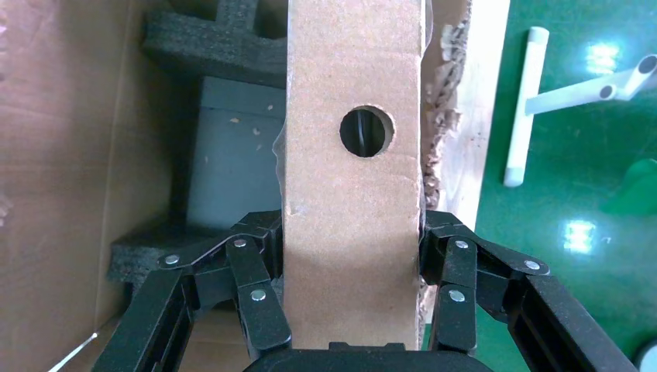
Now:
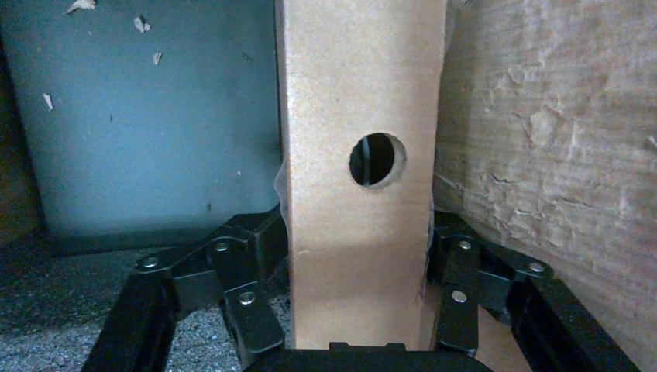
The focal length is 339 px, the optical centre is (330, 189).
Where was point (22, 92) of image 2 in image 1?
[197, 153]
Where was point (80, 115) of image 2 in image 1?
[218, 167]
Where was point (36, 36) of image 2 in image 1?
[211, 131]
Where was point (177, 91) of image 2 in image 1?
[264, 164]
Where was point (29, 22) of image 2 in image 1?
[211, 125]
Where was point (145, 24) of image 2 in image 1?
[258, 132]
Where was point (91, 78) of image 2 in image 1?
[228, 152]
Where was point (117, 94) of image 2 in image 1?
[237, 161]
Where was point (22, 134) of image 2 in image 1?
[189, 171]
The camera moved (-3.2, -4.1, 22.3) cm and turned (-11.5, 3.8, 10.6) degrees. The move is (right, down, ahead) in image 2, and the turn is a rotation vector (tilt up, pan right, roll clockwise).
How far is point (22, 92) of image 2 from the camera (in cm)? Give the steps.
Same point in image 1: (197, 153)
Lens distortion: small
Without the rotation = (197, 153) rotated by (11.5, -3.8, -10.6) degrees = (154, 109)
Disparity in x = 154 - 22 = 132 px
Pixels from centre = 154 - 330 = -176 px
Depth = (focal length × move right - pixels from centre × move ahead) / disparity = (339 × (-3.2) - (-176) × 22.3) / 132 = (-1084.8 - (-3924.8)) / 132 = 2840 / 132 = 21.5 cm
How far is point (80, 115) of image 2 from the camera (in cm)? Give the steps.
Same point in image 1: (218, 167)
Lens distortion: small
Without the rotation = (218, 167) rotated by (11.5, -3.8, -10.6) degrees = (180, 120)
Disparity in x = 180 - 80 = 100 px
Pixels from centre = 180 - 330 = -150 px
Depth = (focal length × move right - pixels from centre × move ahead) / disparity = (339 × (-3.2) - (-150) × 22.3) / 100 = (-1084.8 - (-3345)) / 100 = 2260.2 / 100 = 22.6 cm
